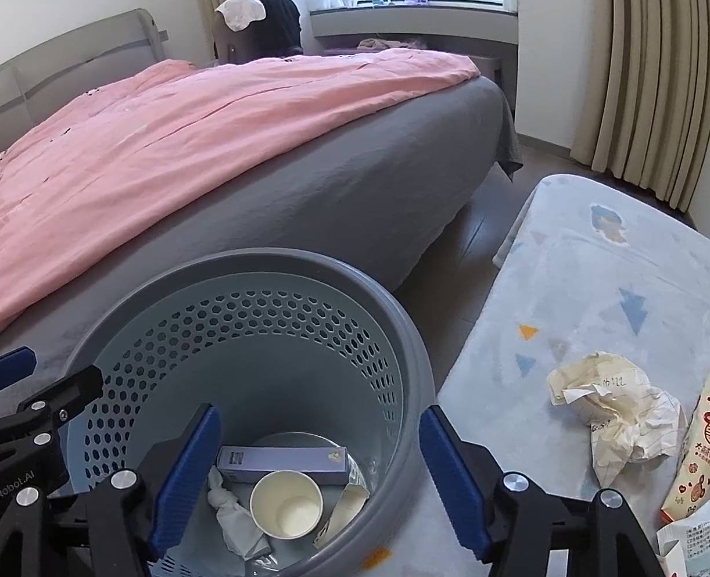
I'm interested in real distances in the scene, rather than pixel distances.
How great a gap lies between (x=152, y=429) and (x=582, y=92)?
2.041m

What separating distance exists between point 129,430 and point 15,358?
0.473ft

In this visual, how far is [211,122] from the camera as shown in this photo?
40.8cm

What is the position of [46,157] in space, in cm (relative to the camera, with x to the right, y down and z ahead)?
(-72.2, -34.1, 57.2)

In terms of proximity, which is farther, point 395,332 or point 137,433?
point 137,433

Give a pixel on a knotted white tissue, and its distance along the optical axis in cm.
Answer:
(236, 517), 31.0 cm

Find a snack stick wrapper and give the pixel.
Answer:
[707, 441]

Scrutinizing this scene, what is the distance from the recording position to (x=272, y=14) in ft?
4.630

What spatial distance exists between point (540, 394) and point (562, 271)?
13.2cm

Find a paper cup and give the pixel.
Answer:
[286, 505]

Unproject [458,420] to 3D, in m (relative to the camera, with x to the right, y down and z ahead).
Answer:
(0.059, 0.072, 0.185)

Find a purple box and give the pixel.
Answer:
[283,462]

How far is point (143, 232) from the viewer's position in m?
0.301

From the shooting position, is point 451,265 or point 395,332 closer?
point 395,332

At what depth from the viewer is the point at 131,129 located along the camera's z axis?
423 millimetres

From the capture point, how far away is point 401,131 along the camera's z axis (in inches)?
20.98

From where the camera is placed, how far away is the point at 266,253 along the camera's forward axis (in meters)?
0.280

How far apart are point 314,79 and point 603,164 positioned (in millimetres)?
1546

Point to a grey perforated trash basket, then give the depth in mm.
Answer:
(413, 348), 199 mm

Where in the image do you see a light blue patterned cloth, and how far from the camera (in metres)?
(611,279), 0.265 metres

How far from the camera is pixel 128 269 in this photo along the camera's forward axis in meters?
0.279

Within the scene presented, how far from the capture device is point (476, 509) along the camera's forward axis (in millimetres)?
67
